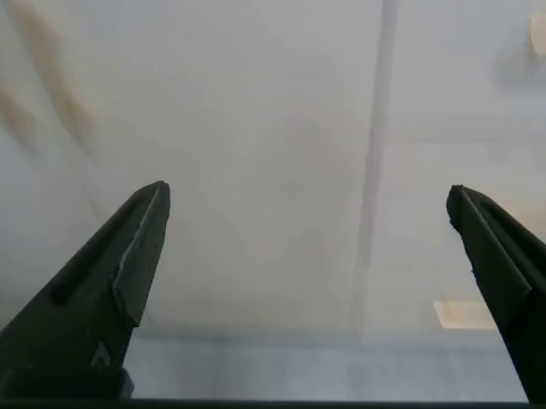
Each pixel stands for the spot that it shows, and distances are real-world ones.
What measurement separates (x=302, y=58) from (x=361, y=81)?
74mm

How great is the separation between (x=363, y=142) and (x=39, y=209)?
1.634ft

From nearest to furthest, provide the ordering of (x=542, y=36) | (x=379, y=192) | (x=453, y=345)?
(x=542, y=36), (x=379, y=192), (x=453, y=345)

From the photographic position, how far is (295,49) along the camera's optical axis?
1.350ft

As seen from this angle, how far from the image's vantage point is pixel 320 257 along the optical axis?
0.66 m

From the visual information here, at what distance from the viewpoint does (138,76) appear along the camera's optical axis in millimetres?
438

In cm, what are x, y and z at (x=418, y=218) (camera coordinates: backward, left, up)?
(-58.6, -23.1, -2.2)

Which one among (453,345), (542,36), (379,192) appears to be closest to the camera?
(542,36)

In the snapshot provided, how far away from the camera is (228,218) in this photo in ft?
1.96

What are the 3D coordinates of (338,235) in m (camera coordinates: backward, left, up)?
(-0.622, -0.110, -0.052)

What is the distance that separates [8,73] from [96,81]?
0.327 feet

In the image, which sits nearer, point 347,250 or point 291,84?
point 291,84

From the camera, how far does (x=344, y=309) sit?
775 millimetres

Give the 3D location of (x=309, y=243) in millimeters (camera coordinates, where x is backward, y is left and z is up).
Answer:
(-636, -64, -66)

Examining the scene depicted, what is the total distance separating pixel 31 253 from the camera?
657mm

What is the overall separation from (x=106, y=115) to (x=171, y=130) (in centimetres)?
8.0

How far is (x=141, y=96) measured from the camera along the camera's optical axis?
45.4 centimetres

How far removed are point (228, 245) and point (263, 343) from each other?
28.4 centimetres

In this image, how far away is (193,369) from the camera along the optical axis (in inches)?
30.39

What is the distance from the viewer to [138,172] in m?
0.54

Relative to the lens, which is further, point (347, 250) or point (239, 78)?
point (347, 250)

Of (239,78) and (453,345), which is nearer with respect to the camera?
(239,78)

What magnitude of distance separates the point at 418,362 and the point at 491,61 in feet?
1.96
